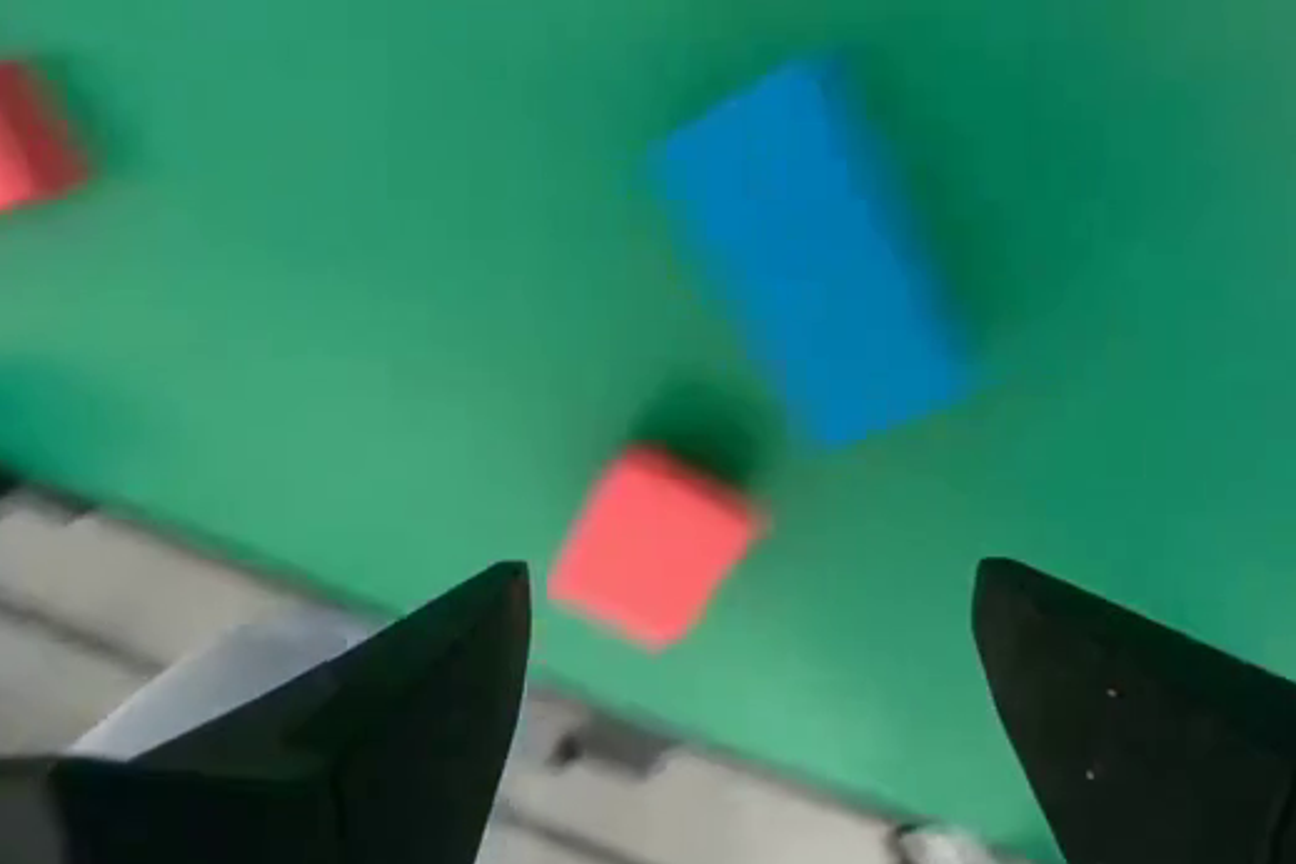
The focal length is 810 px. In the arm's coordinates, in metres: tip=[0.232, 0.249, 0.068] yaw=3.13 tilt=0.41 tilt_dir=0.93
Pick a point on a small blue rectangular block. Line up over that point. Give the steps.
Small blue rectangular block: pixel (812, 250)
Going straight down, the gripper lands at: (796, 377)
Gap right in the image: about 0.000 m
Gap up in the image: about 0.024 m
Image right, in the arm's axes = (cos(yaw), sin(yaw)) = (cos(3.13), sin(3.13)) = (-1.000, 0.012)
Image up, in the arm's axes = (-sin(yaw), cos(yaw)) = (-0.012, -1.000)
Move = gap right * image right + gap up * image up = 0.000 * (-1.000, 0.012) + 0.024 * (-0.012, -1.000) = (0.000, -0.024) m
Target = tip + move = (0.232, 0.249) + (0.000, -0.024) = (0.232, 0.225) m
Distance to move = sqrt(0.000^2 + (-0.024)^2) = 0.024 m
Already lined up (within 0.02 m)? 0.024 >= 0.02, so no
